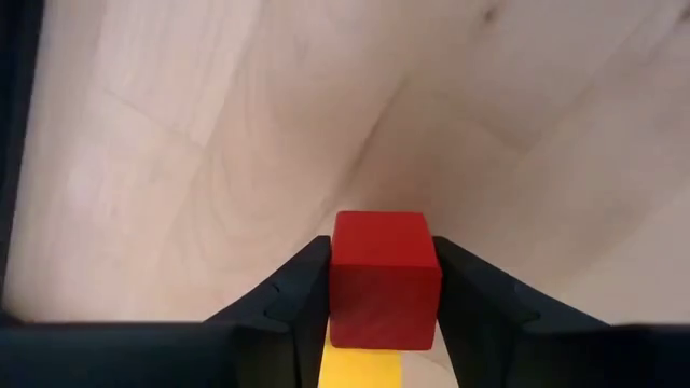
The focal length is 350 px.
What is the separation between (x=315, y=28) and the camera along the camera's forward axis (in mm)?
106

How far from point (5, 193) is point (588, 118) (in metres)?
0.222

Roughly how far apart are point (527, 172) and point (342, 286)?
0.074 meters

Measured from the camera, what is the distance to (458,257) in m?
0.089

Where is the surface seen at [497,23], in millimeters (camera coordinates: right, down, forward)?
(43, -50, 99)

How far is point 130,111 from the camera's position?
0.412 feet

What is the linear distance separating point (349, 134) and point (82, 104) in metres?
0.099

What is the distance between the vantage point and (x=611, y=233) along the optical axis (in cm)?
11.9

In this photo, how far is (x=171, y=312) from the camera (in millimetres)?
166

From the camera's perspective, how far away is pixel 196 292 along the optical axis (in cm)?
15.8

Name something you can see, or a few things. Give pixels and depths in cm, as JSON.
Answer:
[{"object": "yellow block", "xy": [361, 370], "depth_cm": 10.3}, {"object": "red block", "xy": [384, 281], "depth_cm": 8.5}]

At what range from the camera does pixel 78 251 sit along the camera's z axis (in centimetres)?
15.8

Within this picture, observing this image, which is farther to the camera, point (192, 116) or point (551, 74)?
point (192, 116)

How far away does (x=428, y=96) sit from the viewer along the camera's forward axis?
11.0cm

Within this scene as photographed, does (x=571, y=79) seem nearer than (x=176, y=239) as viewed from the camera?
Yes

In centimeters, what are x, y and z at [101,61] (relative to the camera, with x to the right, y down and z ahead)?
(-8.5, -4.7, 11.9)

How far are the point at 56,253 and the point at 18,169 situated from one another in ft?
0.137

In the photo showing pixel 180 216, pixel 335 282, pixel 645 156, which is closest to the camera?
pixel 335 282
